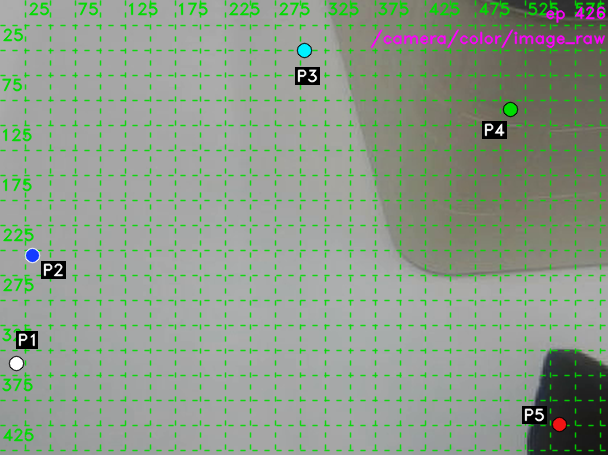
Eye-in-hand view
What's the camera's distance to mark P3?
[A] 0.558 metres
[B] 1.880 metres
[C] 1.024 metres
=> A
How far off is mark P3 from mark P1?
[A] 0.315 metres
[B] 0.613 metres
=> A
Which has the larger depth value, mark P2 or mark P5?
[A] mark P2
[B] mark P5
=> A
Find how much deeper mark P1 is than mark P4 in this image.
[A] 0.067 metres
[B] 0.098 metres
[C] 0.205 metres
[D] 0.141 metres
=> A
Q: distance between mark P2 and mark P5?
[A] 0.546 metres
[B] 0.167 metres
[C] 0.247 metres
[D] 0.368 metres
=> D
